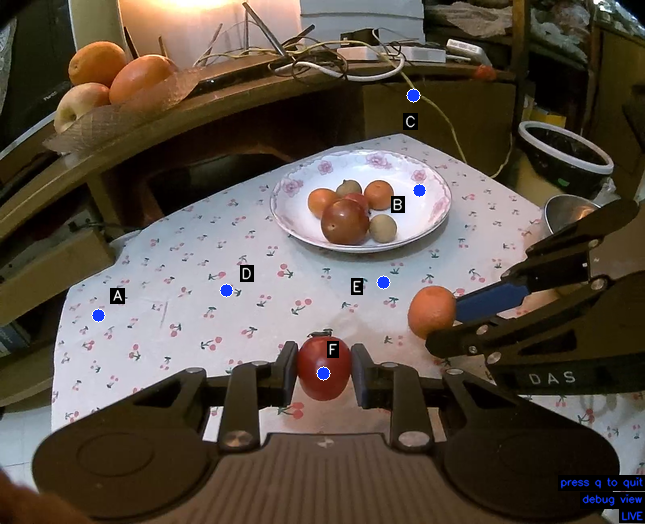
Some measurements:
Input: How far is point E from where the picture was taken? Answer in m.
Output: About 0.249 m from the camera.
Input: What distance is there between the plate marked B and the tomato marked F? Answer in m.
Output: I'd say 0.246 m.
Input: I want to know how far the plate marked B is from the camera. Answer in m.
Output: Around 0.310 m.
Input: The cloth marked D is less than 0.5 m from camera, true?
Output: Yes
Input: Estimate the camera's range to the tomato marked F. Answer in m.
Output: Roughly 0.141 m from the viewpoint.
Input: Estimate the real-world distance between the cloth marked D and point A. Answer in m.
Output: ~0.154 m
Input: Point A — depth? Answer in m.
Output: I'd estimate 0.251 m.
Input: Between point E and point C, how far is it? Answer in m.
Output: About 0.367 m apart.
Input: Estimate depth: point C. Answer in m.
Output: Its depth is about 0.418 m.
